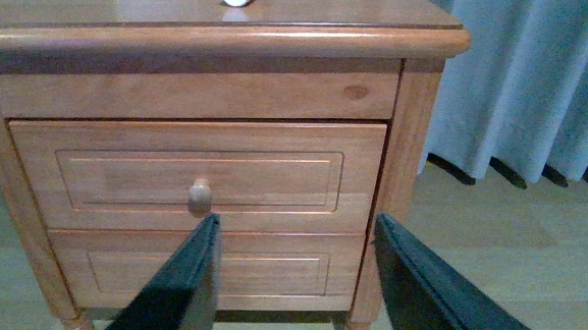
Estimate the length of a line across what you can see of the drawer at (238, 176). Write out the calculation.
Actual size ≈ 37.1 cm
Edge pixels: (27, 174), (375, 178)
Size in the image = √((375 − 27)² + (178 − 174)²) = 348 px
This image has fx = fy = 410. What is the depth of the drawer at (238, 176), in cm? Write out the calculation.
Distance = focal length × actual size ÷ size in the image = 410 × 37.1 ÷ 348 = 43.7 cm
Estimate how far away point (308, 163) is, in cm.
41.4
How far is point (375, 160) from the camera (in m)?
0.409
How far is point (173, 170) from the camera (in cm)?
42.3
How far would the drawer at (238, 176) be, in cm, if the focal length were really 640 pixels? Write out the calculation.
Distance = focal length × actual size ÷ size in the image = 640 × 37.1 ÷ 348 = 68.2 cm
